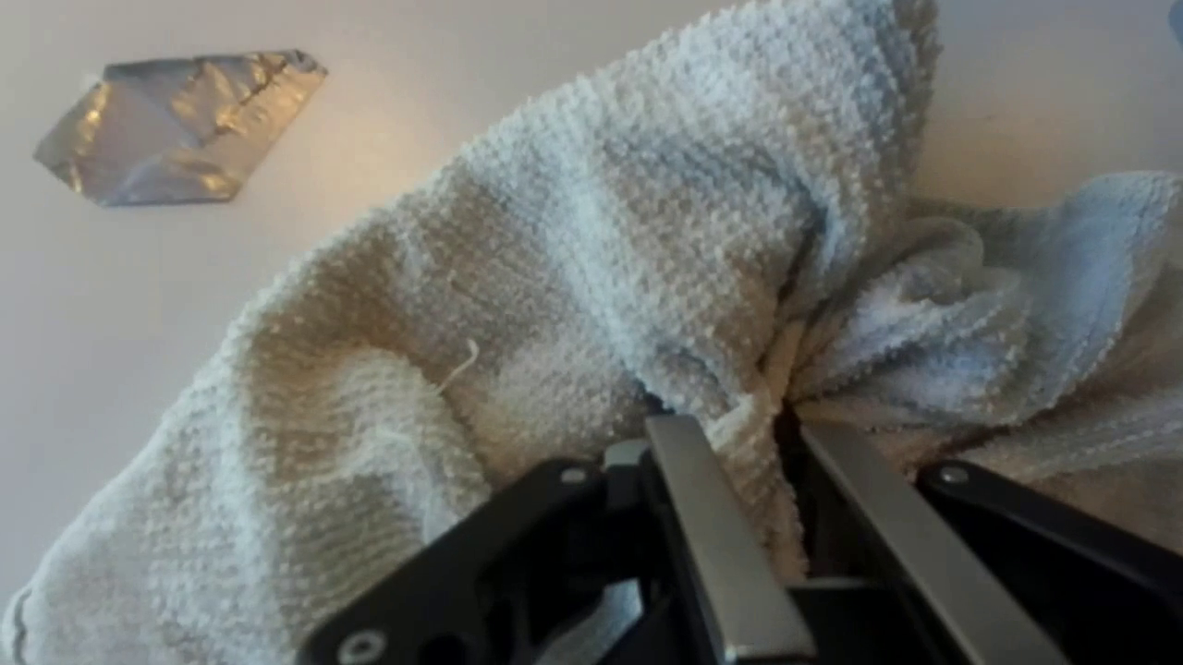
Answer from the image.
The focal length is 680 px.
End to end, the crumpled silvery scrap at column 185, row 130 spans about 6 cm.
To grasp the crumpled silvery scrap at column 185, row 130, the gripper must open about 4 cm.
Between the crumpled silvery scrap at column 185, row 130 and the white towel at column 554, row 259, the nearer to the camera turns out to be the white towel.
